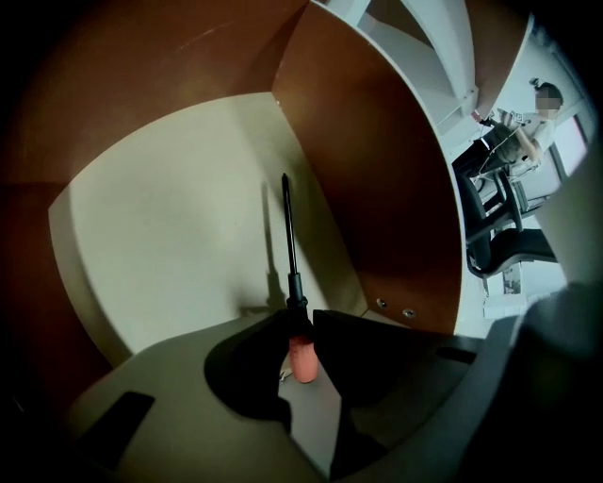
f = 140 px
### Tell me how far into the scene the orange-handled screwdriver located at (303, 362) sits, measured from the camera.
10 cm

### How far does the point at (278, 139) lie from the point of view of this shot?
11 cm

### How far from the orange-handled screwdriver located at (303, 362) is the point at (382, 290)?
10 cm

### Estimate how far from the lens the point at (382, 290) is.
12 cm

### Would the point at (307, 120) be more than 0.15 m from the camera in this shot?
no

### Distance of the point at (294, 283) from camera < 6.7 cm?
no

